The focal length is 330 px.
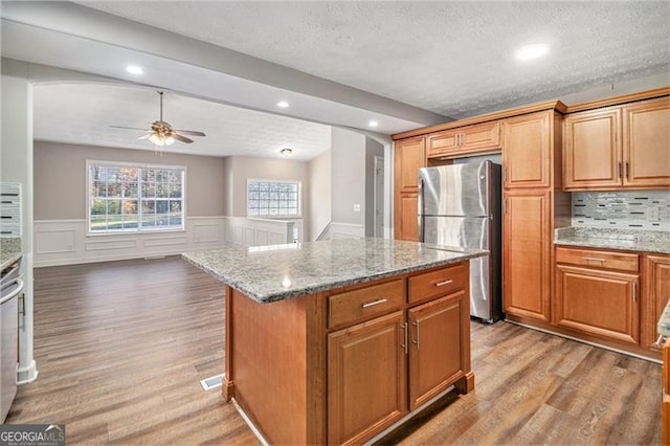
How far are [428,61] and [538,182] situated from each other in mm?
1535

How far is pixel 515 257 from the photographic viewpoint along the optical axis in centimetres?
332

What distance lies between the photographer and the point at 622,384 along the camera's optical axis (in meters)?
2.26

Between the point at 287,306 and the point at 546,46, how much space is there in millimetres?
2655

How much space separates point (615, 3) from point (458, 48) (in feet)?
3.00

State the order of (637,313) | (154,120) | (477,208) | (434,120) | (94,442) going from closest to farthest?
(94,442) < (637,313) < (477,208) < (434,120) < (154,120)

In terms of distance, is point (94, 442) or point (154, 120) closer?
point (94, 442)

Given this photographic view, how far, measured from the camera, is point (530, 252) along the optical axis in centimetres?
322

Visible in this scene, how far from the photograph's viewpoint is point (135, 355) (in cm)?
268

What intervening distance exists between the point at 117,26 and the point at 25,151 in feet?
3.44

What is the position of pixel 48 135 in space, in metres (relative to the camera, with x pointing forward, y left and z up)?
(6.06, 5.20, 1.59)

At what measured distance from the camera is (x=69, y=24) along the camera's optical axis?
1.95m

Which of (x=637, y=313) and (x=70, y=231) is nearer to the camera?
(x=637, y=313)

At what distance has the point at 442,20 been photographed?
7.07 feet

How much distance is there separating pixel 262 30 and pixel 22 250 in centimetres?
221

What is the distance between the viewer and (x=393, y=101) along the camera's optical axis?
371cm

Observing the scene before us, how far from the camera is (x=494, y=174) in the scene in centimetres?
340

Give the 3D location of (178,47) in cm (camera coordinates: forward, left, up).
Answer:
(232, 109, 122)

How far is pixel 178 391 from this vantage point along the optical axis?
2.18 m

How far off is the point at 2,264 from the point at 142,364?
3.84ft

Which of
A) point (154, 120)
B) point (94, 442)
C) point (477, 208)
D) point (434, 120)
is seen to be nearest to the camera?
point (94, 442)

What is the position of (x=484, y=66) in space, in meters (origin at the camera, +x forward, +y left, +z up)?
(2.86, -1.28, 1.34)

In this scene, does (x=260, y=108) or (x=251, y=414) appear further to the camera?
(x=260, y=108)
